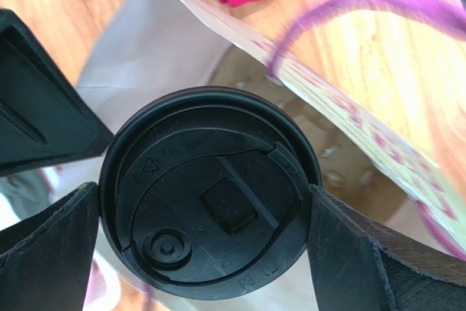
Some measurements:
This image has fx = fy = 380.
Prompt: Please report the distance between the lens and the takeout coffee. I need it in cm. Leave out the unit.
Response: 13.7

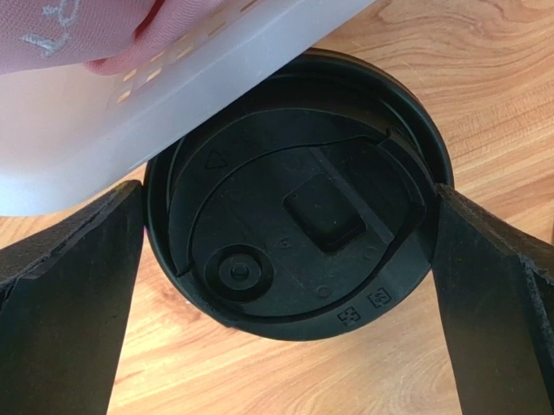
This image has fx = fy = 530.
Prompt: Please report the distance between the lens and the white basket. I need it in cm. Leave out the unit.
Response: 13.7

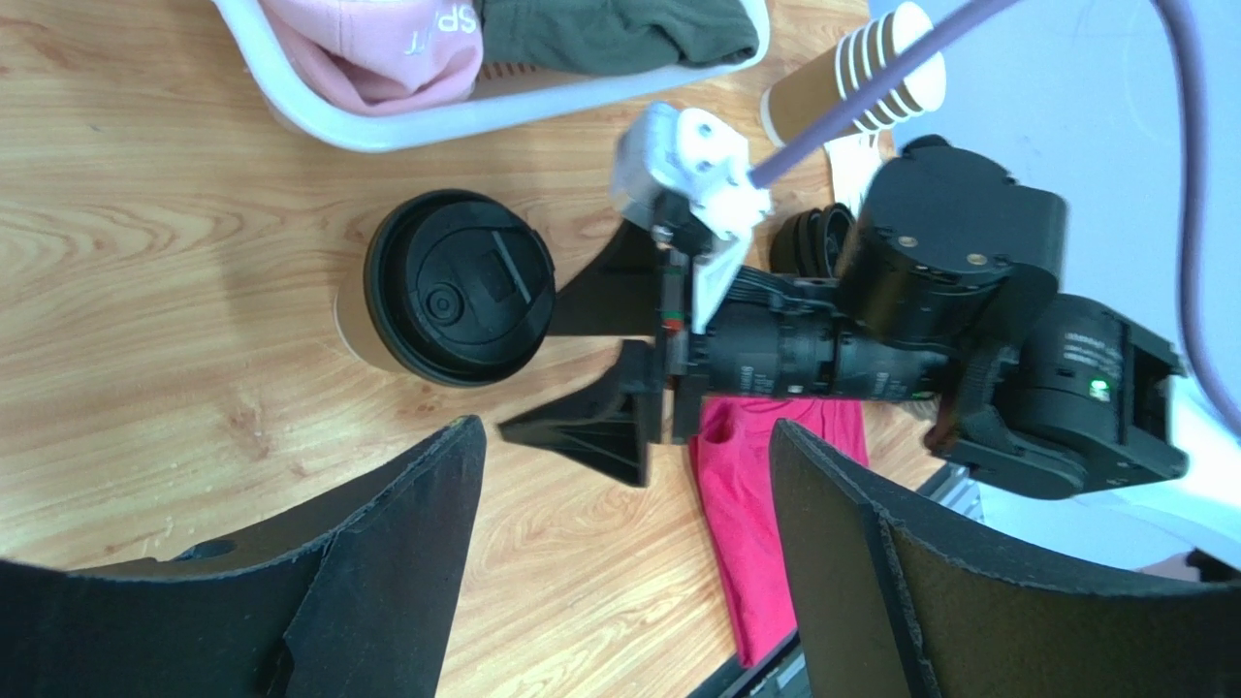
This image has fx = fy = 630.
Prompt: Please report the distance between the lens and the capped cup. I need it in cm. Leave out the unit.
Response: 26.9

